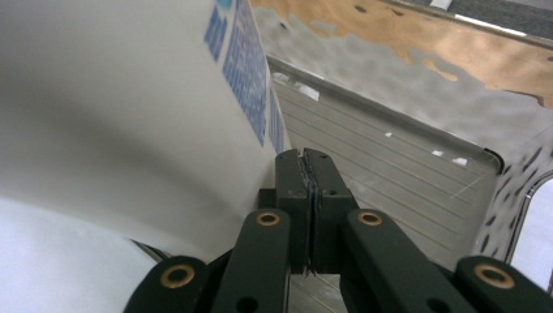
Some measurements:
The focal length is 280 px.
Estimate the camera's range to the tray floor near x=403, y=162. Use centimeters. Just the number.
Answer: 17.7
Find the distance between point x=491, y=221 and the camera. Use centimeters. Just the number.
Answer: 15.0
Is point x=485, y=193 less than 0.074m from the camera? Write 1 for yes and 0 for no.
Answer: 0
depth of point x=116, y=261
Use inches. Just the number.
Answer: 6.6
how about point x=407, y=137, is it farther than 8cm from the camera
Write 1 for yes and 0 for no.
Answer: 1
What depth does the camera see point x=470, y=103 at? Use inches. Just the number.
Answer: 6.2
